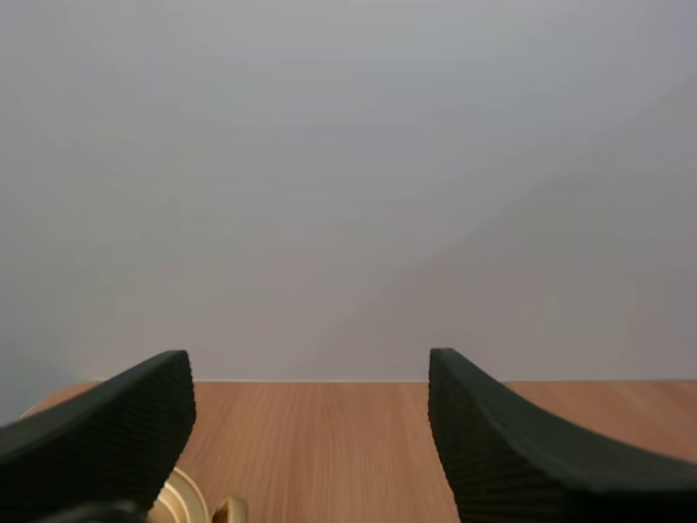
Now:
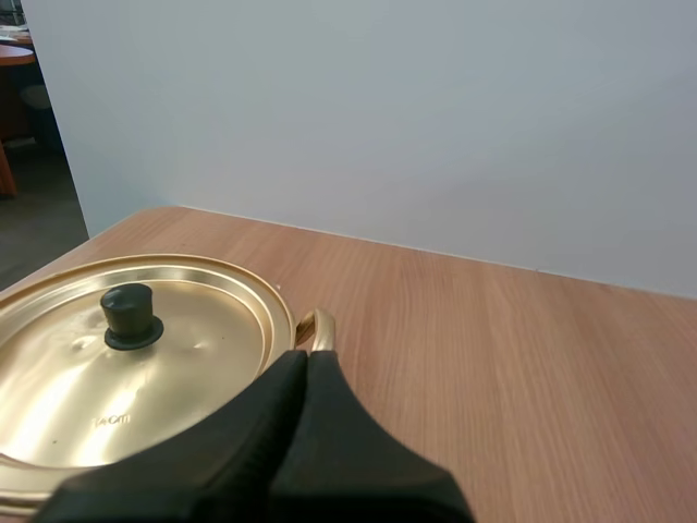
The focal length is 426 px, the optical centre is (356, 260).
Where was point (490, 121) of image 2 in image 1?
[375, 261]
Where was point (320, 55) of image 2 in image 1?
[215, 228]
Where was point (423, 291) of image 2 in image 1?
[344, 428]
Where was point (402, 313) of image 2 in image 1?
[326, 458]
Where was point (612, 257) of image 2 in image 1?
[507, 356]
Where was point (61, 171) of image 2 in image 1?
out of view
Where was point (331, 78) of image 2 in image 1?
[229, 246]
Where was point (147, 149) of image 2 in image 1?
[52, 332]
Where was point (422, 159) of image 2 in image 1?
[323, 301]
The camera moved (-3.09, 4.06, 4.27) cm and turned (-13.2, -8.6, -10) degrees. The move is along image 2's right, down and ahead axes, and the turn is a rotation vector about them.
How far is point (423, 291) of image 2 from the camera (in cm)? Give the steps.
Same point in image 1: (344, 428)
Lens distortion: small
With the camera's turn undone = (344, 428) rotated by (13.2, 8.6, 10) degrees = (388, 324)
Parallax in x = 388 − 423 = -35 px
Pixels from centre = 388 − 356 = 32 px
Depth = (focal length × move right − pixels from centre × move ahead) ÷ parallax = (426 × (-3.09) − 32 × 4.27) ÷ (-35) = (-1316.34 − 136.64) ÷ (-35) = -1452.98 ÷ (-35) = 41.5 cm
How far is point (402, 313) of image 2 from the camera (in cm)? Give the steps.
Same point in image 1: (326, 458)
Lens distortion: small
With the camera's turn undone = (326, 458) rotated by (13.2, 8.6, 10) degrees = (367, 346)
Parallax in x = 367 − 402 = -35 px
Pixels from centre = 367 − 356 = 11 px
Depth = (focal length × move right − pixels from centre × move ahead) ÷ parallax = (426 × (-3.09) − 11 × 4.27) ÷ (-35) = (-1316.34 − 46.97) ÷ (-35) = -1363.31 ÷ (-35) = 39.0 cm
